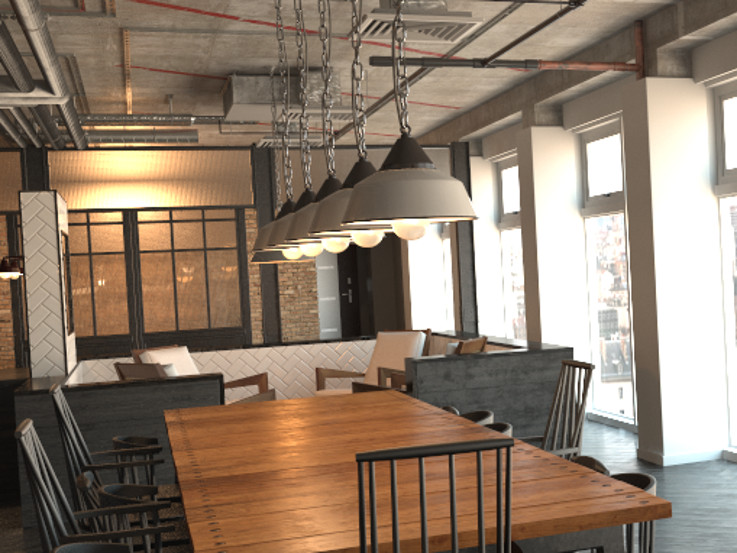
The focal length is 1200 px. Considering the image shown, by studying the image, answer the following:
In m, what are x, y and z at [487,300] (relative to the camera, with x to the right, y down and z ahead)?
(1.33, 0.27, 13.60)

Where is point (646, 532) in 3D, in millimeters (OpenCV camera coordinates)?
(837, 782, 3585)

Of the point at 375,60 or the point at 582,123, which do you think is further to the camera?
the point at 582,123

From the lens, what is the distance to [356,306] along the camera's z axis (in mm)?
19963

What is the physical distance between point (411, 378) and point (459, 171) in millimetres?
4763

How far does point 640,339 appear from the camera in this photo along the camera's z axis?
27.4 feet

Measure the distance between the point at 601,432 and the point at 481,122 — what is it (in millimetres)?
4036

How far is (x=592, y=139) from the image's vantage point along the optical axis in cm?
1066

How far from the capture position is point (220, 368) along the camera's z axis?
11605 mm

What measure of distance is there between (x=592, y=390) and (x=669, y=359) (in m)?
2.90

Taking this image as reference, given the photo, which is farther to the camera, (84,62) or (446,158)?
(446,158)

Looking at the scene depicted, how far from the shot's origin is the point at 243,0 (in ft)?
25.2

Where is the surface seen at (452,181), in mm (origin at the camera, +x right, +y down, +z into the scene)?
(223, -249, 3210)

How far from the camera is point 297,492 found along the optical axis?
12.1 ft

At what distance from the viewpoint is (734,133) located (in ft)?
26.1

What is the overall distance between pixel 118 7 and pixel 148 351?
11.8ft

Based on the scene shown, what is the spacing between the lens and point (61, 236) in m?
9.38

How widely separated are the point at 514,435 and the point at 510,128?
4862 millimetres

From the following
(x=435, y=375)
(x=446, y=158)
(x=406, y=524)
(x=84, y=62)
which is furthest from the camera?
(x=446, y=158)

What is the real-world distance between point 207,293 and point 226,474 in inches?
365

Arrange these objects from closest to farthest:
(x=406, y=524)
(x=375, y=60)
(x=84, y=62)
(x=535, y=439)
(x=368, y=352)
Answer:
1. (x=406, y=524)
2. (x=535, y=439)
3. (x=375, y=60)
4. (x=84, y=62)
5. (x=368, y=352)

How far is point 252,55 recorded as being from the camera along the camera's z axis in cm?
957

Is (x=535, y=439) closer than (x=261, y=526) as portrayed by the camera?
No
